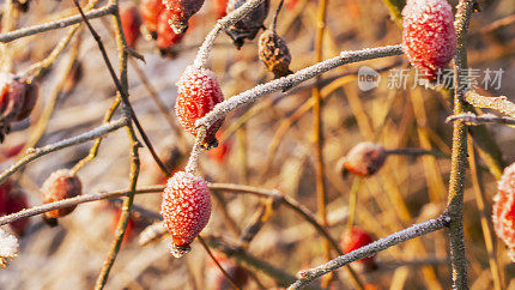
From the lens, the red rose hip near (186, 209) is about 33.0 cm away.
